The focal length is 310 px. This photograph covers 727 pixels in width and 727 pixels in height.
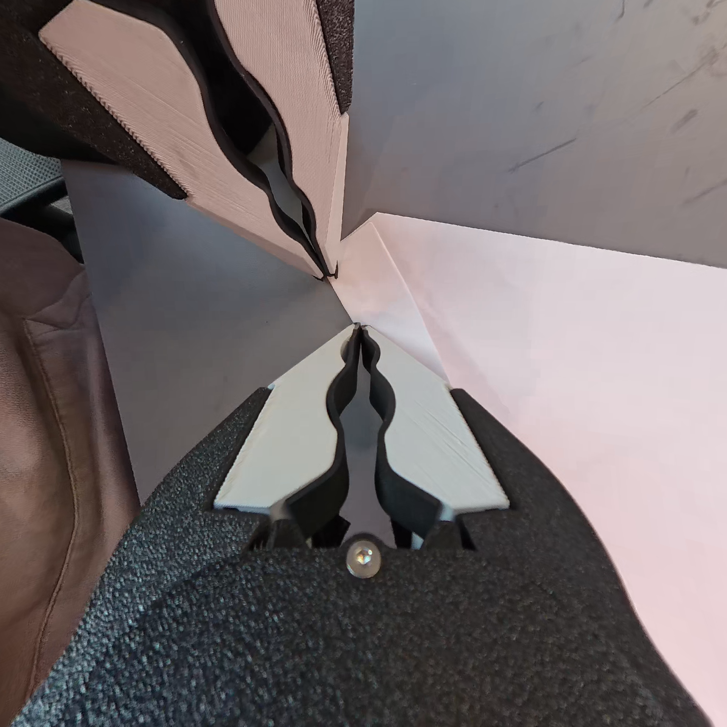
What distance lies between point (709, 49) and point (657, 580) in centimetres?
22.3

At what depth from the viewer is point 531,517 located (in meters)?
0.062

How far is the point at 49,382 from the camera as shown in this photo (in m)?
0.197

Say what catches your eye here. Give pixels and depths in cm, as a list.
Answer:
- paper [570,334]: 13.7 cm
- table [551,98]: 12.8 cm

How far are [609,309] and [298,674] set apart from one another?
162 mm

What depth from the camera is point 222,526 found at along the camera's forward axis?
0.198ft

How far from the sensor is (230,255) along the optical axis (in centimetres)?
16.2

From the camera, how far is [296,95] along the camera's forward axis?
0.089 meters

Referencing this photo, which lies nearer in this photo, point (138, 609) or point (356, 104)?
point (138, 609)

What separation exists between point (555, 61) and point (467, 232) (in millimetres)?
74

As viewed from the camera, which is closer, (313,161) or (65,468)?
(313,161)

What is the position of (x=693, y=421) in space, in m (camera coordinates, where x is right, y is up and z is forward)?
(0.143, -0.025, 0.132)

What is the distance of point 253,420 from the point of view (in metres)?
0.085

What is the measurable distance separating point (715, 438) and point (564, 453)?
0.059 meters

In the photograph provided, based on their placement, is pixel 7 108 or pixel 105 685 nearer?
pixel 105 685

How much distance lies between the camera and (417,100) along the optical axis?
5.41 inches

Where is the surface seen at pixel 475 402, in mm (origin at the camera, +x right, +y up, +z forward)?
(34, -12, 93)

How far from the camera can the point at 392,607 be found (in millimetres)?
46
